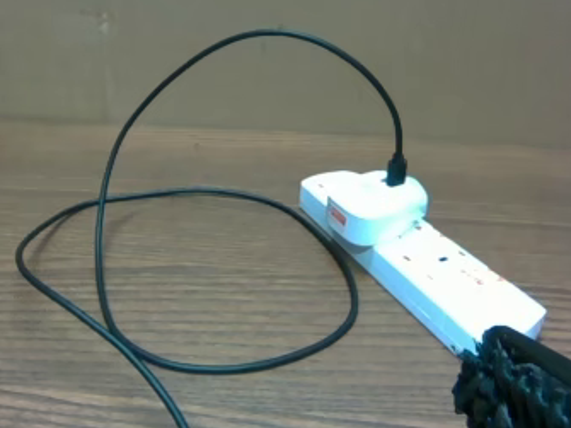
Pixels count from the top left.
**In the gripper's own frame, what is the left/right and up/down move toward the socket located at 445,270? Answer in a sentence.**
The gripper should go 15.3 centimeters to the right and 15.1 centimeters down.

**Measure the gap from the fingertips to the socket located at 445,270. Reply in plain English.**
Distance from the fingertips to the socket located at 445,270: 31.2 centimeters.

